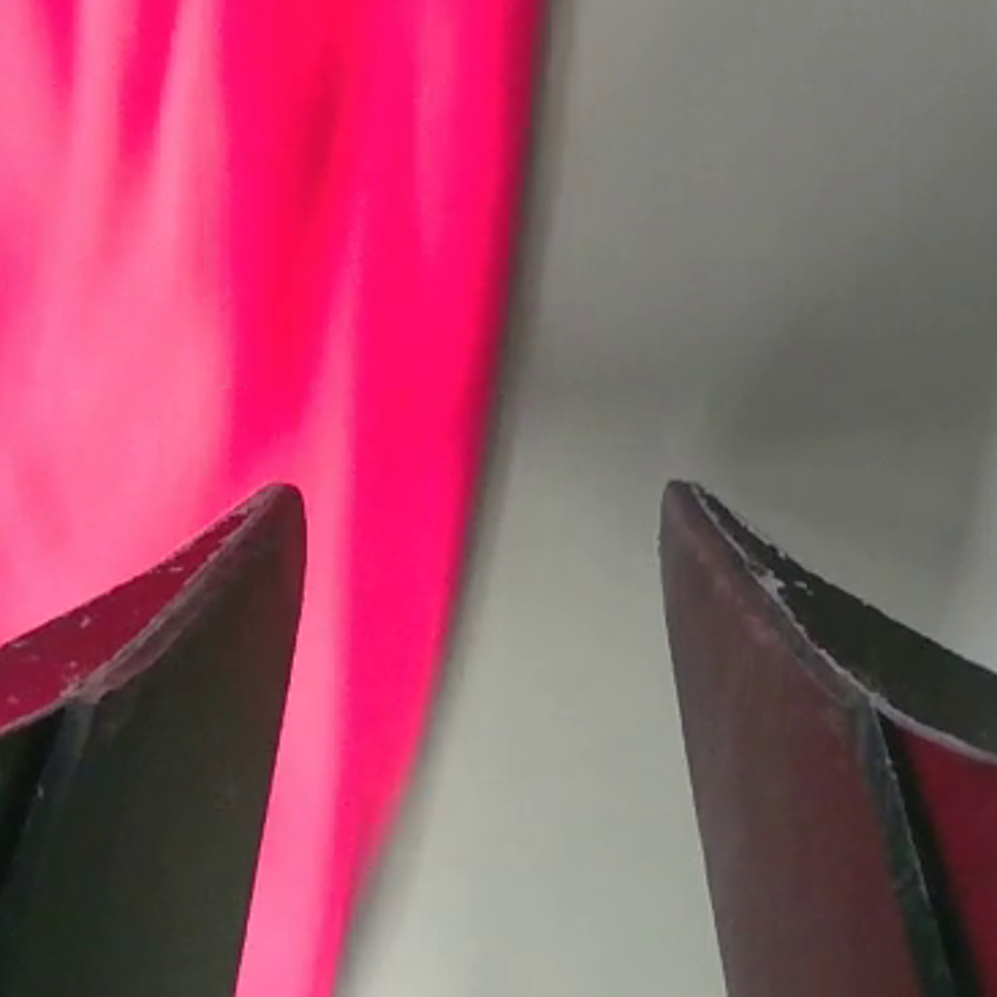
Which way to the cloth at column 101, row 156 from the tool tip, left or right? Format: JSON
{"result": "left"}
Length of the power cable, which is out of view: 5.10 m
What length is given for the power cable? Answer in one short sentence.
The power cable's length is given as 5.10 m.
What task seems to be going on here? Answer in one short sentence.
The open gripper seems to be handling or approaching a bright pink, fabric-like item, though the exact task isn't clear.
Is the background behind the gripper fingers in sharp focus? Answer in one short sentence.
No, the background is blurry, while the gripper fingers look sharper.
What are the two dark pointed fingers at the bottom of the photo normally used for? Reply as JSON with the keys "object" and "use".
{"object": "gripper fingers", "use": "grasping and holding things"}
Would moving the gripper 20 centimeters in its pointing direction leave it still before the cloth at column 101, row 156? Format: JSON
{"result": false}
